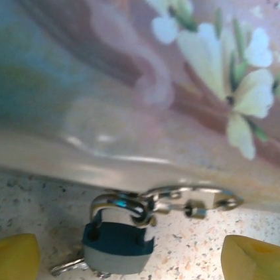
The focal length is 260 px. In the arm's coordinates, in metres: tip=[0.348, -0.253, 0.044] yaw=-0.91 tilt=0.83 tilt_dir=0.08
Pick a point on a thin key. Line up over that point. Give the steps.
Thin key: pixel (70, 265)
Where the gripper would land: (129, 248)
Gap right in the picture ≈ -0.011 m
Gap up in the picture ≈ -0.011 m
Picture right, in the arm's axes = (cos(yaw), sin(yaw)) = (cos(-0.91), sin(-0.91)) = (0.614, -0.790)
Picture up, in the arm's axes = (-sin(yaw), cos(yaw)) = (0.790, 0.614)
Move = gap right × picture right + gap up × picture up = -0.011 × (0.614, -0.790) + (-0.011) × (0.790, 0.614) = (-0.015, 0.002) m
New position = tip + move = (0.348, -0.253) + (-0.015, 0.002) = (0.333, -0.251) m
Distance to move = √((-0.015)² + 0.002²) = 0.015 m
Already lined up (within 0.02 m)? 0.015 < 0.02, so yes
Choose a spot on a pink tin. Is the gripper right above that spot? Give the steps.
Pink tin: pixel (192, 94)
Where the gripper would land: (129, 248)
Gap right in the picture ≈ -0.019 m (as if seen from straight overhead; perspective puts the point's pixel right of the landing spot)
Gap up in the picture ≈ 0.034 m
Picture right, in the arm's axes = (cos(yaw), sin(yaw)) = (cos(-0.91), sin(-0.91)) = (0.614, -0.790)
Picture up, in the arm's axes = (-sin(yaw), cos(yaw)) = (0.790, 0.614)
Move = gap right × picture right + gap up × picture up = -0.019 × (0.614, -0.790) + 0.034 × (0.790, 0.614) = (0.015, 0.036) m
New position = tip + move = (0.348, -0.253) + (0.015, 0.036) = (0.363, -0.217) m
Distance to move = √(0.015² + 0.036²) = 0.039 m
Lined up (within 0.02 m)? 0.039 ≥ 0.02, so no
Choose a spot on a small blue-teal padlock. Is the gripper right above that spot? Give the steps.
Small blue-teal padlock: pixel (116, 243)
Where the gripper would land: (129, 248)
Gap right in the picture ≈ -0.007 m
Gap up in the picture ≈ 0.002 m
Picture right, in the arm's axes = (cos(yaw), sin(yaw)) = (cos(-0.91), sin(-0.91)) = (0.614, -0.790)
Picture up, in the arm's axes = (-sin(yaw), cos(yaw)) = (0.790, 0.614)
Move = gap right × picture right + gap up × picture up = -0.007 × (0.614, -0.790) + 0.002 × (0.790, 0.614) = (-0.003, 0.007) m
New position = tip + move = (0.348, -0.253) + (-0.003, 0.007) = (0.345, -0.246) m
Distance to move = √((-0.003)² + 0.007²) = 0.008 m
Lined up (within 0.02 m)? 0.008 < 0.02, so yes
